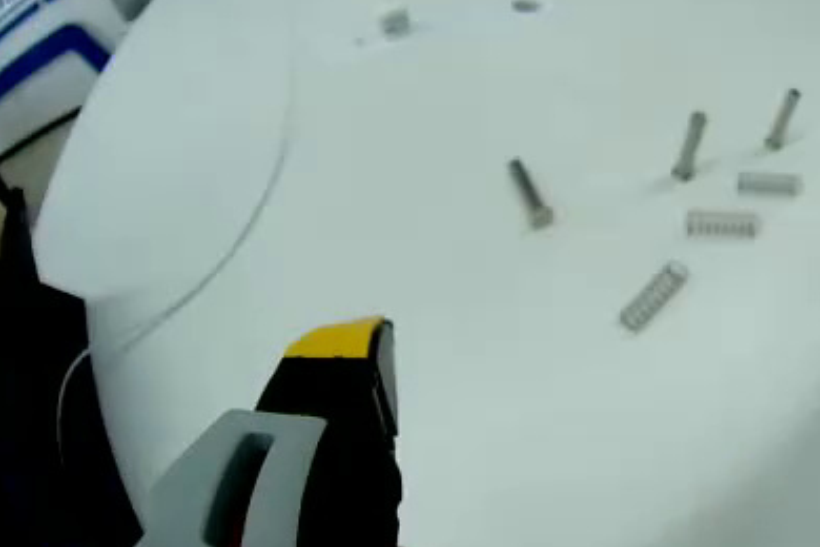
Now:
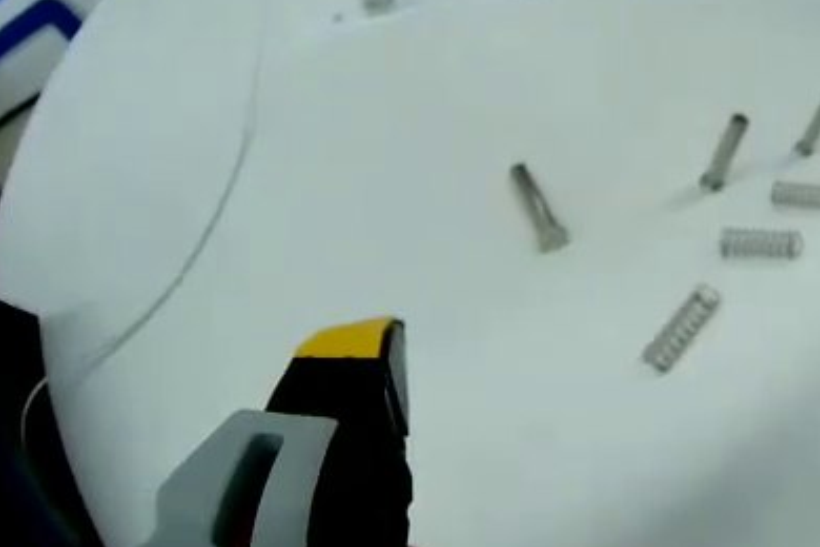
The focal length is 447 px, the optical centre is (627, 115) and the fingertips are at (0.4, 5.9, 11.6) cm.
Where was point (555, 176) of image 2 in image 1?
[545, 168]
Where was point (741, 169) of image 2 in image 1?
[709, 161]
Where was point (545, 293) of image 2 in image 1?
[532, 266]
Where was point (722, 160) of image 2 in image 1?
[688, 154]
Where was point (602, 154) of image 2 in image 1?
[587, 151]
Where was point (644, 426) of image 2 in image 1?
[616, 377]
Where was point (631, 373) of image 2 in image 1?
[606, 333]
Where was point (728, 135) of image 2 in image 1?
[691, 132]
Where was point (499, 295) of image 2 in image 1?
[495, 266]
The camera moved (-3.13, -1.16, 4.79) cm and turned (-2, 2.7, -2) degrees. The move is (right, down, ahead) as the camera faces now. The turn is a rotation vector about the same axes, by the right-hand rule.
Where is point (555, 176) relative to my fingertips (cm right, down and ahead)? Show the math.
Match in image 1: (545, 168)
Lens distortion: small
With the camera's turn undone = (545, 168) rotated by (2, -2.7, 2) degrees = (522, 149)
Disparity in x = 522 - 555 = -33 px
Pixels from centre = 522 - 627 = -105 px
Depth = (focal length · move right - pixels from centre · move ahead) / disparity = (447 · (-3.13) - (-105) · 4.79) / (-33) = (-1399.11 - (-502.95)) / (-33) = -896.16 / (-33) = 27.2 cm
Right of the camera = (x - centre x) · depth / focal length = (555 - 627) · 27.2 / 447 = -4.4 cm
Down from the camera = (y - centre y) · depth / focal length = (176 - 115) · 27.2 / 447 = 3.7 cm
Offset = (right, down, depth) - fingertips = (-4.4, 3.7, 27.2) - (0.4, 5.9, 11.6) = (-4.8, -2.2, 15.6) cm
Would closing now pinch that exact spot? no
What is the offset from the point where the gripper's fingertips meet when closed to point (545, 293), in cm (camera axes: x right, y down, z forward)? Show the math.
Match in image 1: (532, 266)
Lens distortion: too large to triangulate
Depth ≈ 21.5 cm
Right of the camera ≈ -4.2 cm
Down from the camera ≈ 9.2 cm
Offset = (right, down, depth) - fingertips = (-4.2, 9.2, 21.5) - (0.4, 5.9, 11.6) = (-4.6, 3.3, 9.9) cm
Would closing now pinch that exact spot? no
